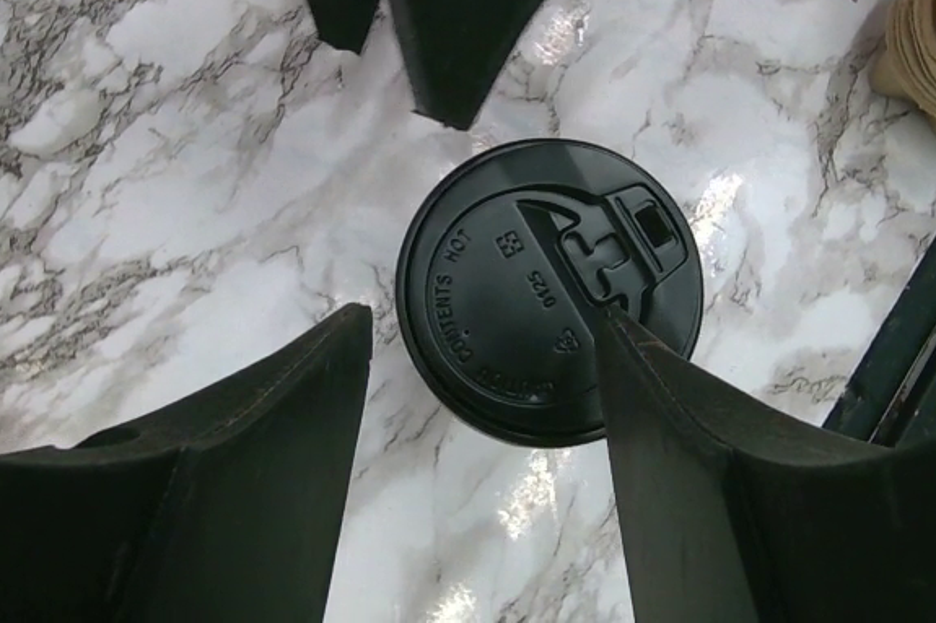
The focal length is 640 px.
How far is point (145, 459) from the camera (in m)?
0.062
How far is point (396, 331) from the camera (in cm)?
28.7
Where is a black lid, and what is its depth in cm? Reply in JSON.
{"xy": [542, 233], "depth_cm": 17.7}
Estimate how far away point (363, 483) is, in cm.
27.7
